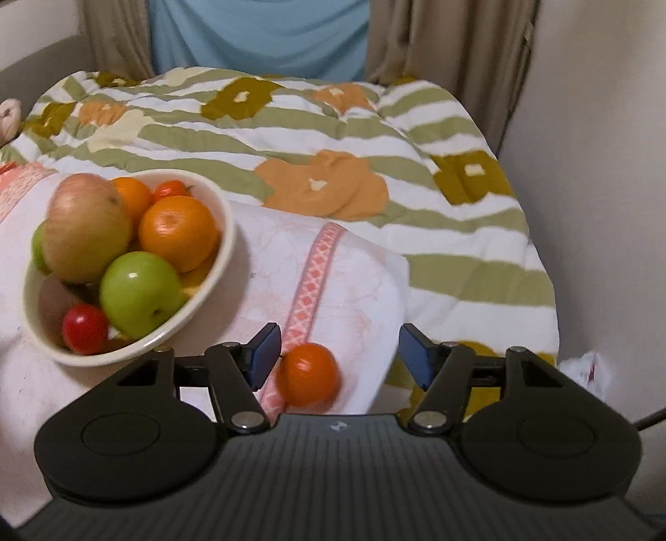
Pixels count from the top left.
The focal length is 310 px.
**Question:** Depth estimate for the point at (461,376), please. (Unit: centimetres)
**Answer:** 7.7 cm

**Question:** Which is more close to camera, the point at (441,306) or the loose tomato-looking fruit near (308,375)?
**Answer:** the loose tomato-looking fruit near (308,375)

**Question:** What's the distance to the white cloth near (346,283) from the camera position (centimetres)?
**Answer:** 22.2 cm

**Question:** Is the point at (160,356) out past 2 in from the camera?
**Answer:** yes

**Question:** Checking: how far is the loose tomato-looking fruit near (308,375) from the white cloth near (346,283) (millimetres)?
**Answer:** 95 mm

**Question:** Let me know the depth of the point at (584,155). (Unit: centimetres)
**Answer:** 58.4 cm

